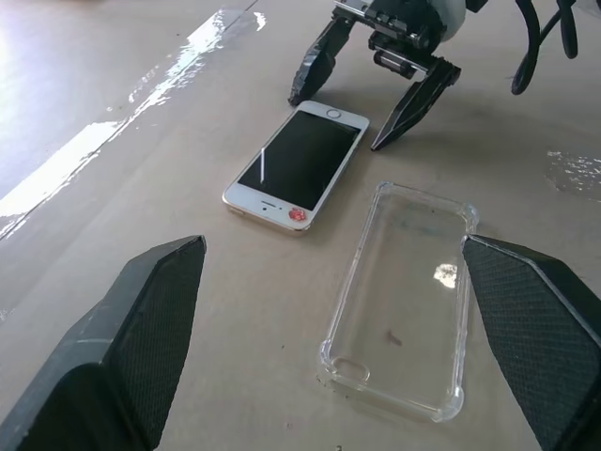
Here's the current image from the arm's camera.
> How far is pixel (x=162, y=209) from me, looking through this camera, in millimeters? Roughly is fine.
214
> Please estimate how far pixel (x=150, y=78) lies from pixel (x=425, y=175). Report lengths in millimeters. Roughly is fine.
221
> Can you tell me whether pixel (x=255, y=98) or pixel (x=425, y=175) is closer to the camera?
pixel (x=425, y=175)
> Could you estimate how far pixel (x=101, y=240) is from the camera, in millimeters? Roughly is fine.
198
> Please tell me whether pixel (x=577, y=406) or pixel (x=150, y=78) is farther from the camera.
pixel (x=150, y=78)
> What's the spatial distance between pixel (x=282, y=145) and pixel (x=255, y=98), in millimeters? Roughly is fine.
60
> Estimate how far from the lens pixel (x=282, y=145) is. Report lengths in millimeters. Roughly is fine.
248
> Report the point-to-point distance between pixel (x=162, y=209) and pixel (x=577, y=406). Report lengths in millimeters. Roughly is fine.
203
